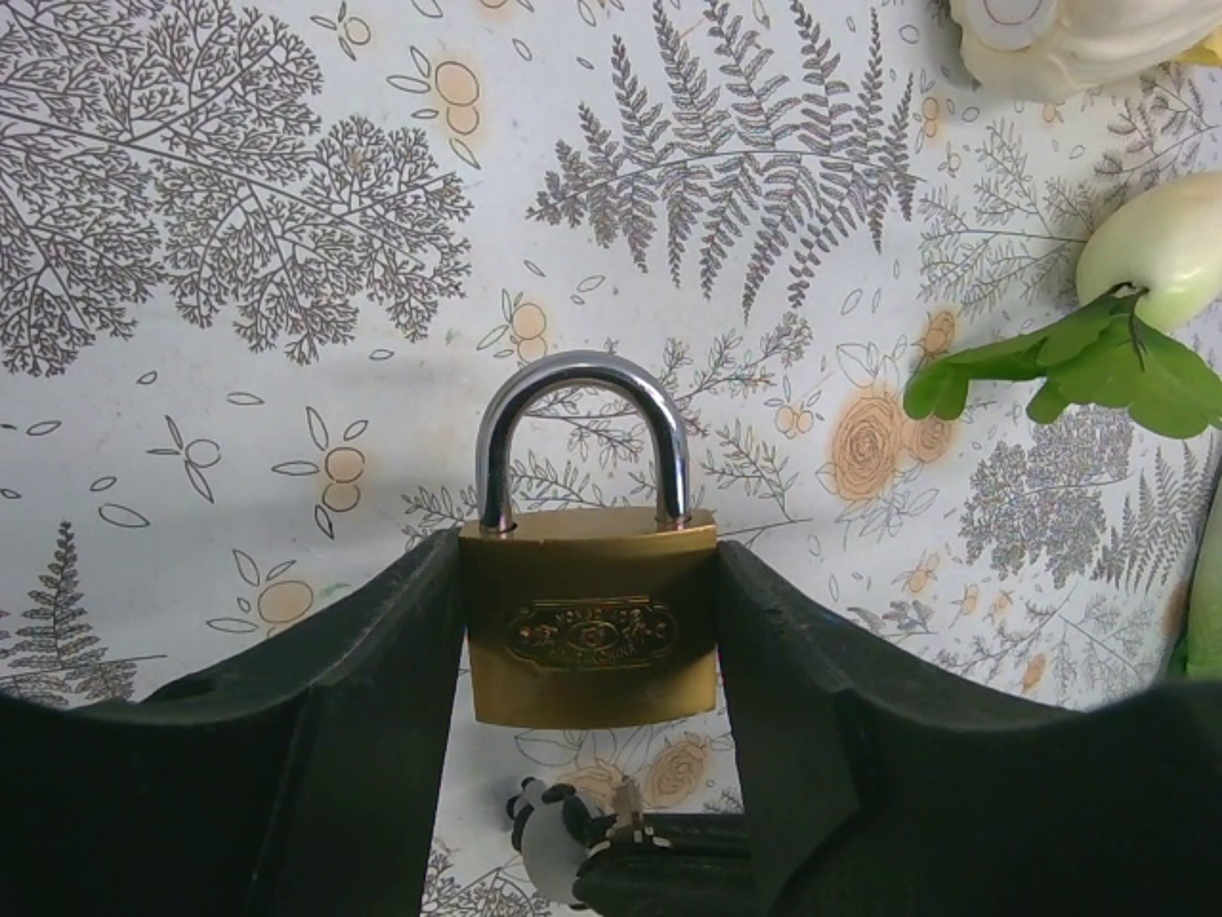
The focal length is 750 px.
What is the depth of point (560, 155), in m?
0.197
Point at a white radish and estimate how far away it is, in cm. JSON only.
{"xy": [1159, 243], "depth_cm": 29.6}
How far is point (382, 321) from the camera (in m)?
0.182
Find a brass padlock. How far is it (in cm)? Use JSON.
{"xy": [587, 602], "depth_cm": 13.5}
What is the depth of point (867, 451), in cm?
28.9
